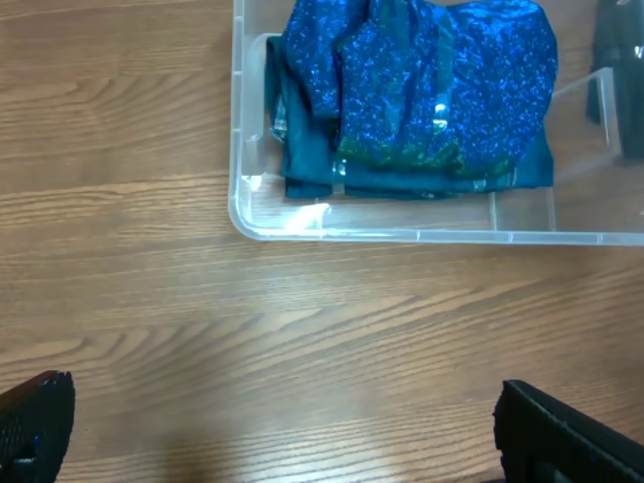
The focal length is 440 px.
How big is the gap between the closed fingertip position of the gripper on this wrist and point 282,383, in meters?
0.388

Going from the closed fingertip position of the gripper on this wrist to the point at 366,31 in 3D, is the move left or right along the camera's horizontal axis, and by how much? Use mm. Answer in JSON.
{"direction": "right", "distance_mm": 47}

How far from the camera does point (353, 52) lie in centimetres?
37.7

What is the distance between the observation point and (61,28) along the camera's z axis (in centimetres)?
47.0

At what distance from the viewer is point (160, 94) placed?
0.479 m

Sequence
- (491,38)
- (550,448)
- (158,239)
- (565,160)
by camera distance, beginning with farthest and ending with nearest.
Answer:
(565,160) > (158,239) > (491,38) > (550,448)

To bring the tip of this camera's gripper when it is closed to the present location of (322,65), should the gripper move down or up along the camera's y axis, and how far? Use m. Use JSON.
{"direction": "up", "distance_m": 0.189}

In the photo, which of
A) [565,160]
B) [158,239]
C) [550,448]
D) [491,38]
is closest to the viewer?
[550,448]

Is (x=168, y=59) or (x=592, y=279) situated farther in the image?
(x=592, y=279)

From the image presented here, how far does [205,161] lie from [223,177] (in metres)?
0.027

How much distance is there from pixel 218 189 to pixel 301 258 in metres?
0.119

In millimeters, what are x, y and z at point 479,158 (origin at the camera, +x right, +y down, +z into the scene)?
(145, -76, 418)

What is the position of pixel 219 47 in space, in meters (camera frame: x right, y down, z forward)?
(-0.120, -0.226, 0.498)

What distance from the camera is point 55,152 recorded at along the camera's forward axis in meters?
0.452

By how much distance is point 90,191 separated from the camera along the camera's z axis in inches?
17.81

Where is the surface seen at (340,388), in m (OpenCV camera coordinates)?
(0.018, 0.158, 0.472)

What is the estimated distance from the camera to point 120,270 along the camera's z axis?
1.468 feet

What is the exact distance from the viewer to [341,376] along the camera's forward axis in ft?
1.556

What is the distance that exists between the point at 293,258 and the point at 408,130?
0.597 ft

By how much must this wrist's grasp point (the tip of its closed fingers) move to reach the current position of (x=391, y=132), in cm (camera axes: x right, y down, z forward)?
(6.9, -12.9, 29.2)

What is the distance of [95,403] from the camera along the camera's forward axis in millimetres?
428

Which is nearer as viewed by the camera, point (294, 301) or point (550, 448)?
point (550, 448)

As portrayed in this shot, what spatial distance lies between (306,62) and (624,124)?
31.1cm

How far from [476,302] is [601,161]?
19.0 centimetres

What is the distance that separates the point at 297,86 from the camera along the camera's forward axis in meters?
0.412

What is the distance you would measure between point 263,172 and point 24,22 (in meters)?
0.324

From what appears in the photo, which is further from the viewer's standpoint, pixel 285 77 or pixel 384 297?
pixel 384 297
